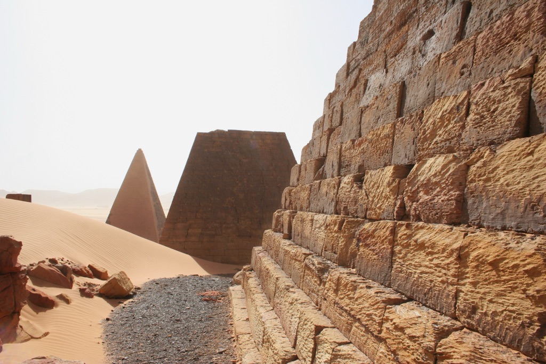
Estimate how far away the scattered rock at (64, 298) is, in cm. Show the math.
Opposite edges: (56, 295), (71, 303)
True size: about 32.5 cm
Apparent size = sqrt((71 - 56)^2 + (303 - 295)^2) = 17 px
Focal length: about 380 px
Distance from the camera = focal length * true size / apparent size = 380 * 32.5 / 17 = 726.5 cm
